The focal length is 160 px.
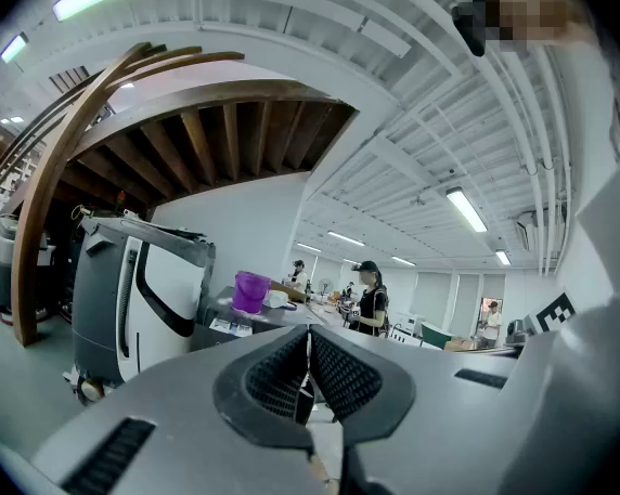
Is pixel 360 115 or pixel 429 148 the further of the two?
pixel 429 148

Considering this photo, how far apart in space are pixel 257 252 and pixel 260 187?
33.93 inches

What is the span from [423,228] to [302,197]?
2698 millimetres

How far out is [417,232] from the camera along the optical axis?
343.4 cm

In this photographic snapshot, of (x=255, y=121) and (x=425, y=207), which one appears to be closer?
(x=255, y=121)

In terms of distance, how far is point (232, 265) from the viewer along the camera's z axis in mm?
1873

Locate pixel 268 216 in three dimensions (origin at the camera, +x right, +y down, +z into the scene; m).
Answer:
(-0.545, -0.411, 2.069)

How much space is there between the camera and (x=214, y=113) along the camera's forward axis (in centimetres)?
83.8

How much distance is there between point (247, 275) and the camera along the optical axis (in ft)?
2.21

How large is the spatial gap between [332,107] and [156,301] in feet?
5.99

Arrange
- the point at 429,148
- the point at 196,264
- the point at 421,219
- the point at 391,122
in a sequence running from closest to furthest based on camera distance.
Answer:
the point at 196,264, the point at 391,122, the point at 429,148, the point at 421,219

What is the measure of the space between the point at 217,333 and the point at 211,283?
1.61 meters

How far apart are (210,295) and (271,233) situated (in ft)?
3.56

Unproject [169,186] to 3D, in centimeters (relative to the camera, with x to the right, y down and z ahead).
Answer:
(-164.0, -71.0, 148.0)

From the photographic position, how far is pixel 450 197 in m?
1.47

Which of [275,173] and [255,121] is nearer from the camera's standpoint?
[255,121]

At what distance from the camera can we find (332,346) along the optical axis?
3.41 inches

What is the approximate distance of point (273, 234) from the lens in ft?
6.88

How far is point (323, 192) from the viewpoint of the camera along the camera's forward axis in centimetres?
309.1

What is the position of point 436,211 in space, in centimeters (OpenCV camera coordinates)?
(219.7, -61.2, 241.3)

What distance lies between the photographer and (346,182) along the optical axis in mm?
2546

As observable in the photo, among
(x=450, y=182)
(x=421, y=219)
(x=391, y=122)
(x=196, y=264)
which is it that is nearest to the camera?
(x=196, y=264)

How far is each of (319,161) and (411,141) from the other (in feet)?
3.65
